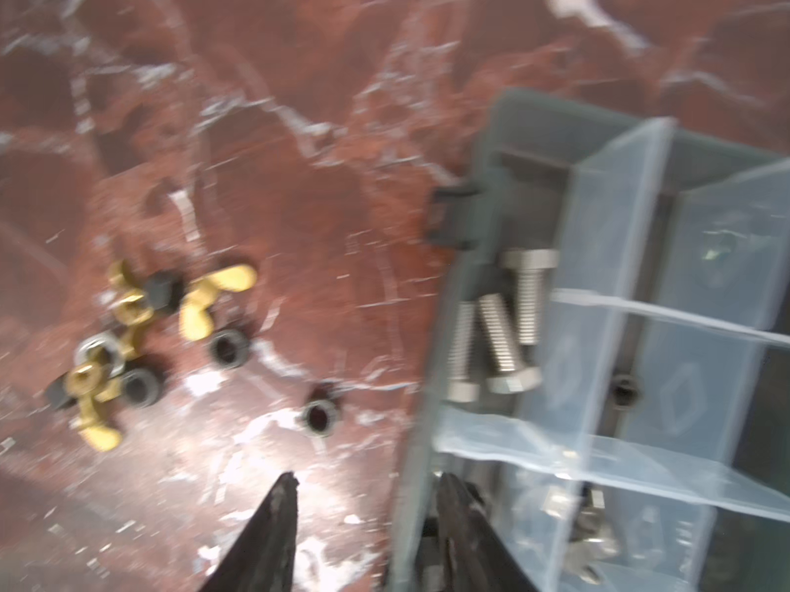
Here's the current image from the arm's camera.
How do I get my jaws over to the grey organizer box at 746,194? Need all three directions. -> 18.0 cm right, 5.8 cm up, 10.1 cm forward
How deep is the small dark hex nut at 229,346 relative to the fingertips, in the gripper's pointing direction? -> approx. 9.5 cm
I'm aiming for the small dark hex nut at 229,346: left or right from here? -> left
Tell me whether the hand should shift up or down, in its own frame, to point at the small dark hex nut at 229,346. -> down
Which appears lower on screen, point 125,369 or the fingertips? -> the fingertips
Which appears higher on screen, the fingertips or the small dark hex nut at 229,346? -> the small dark hex nut at 229,346
